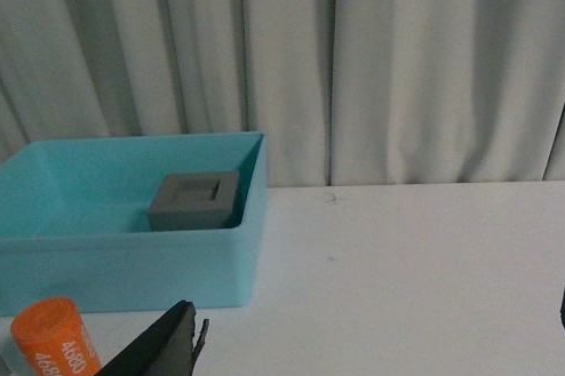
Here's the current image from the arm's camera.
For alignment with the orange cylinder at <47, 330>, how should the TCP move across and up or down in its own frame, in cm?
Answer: left 22 cm, down 19 cm
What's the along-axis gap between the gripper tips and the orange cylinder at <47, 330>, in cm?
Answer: 18 cm
